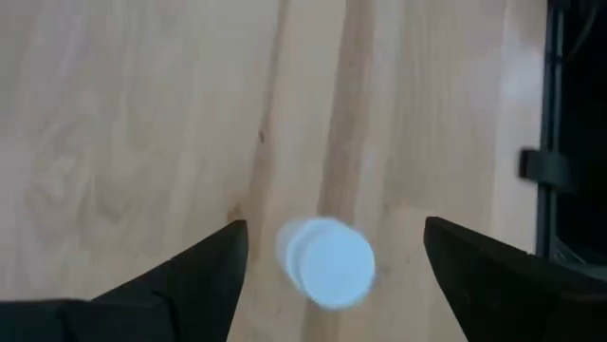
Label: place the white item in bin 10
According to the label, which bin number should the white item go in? Bin 10
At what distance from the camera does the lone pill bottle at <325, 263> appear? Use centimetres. about 14.4 centimetres
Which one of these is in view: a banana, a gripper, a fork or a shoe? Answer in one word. gripper
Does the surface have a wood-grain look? Yes, it does
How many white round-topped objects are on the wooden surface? Just one
